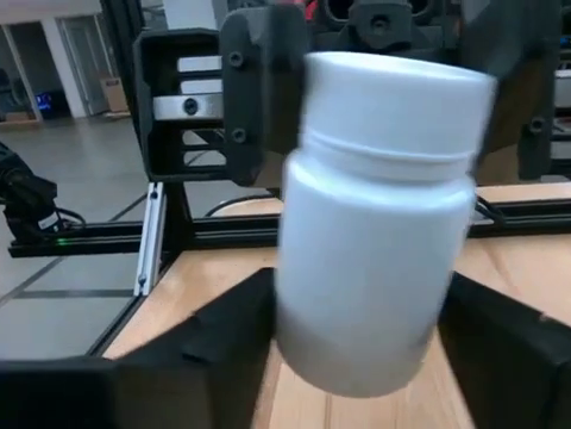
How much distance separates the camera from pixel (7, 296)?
approx. 207.9 cm

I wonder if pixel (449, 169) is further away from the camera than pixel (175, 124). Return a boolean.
false

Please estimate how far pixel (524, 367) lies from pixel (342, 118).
approx. 5.5 cm

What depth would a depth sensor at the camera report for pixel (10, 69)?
approx. 474.9 cm

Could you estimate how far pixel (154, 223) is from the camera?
approx. 52.4 cm

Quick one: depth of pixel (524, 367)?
approx. 6.2 cm

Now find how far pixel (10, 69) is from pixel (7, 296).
approx. 385.9 cm

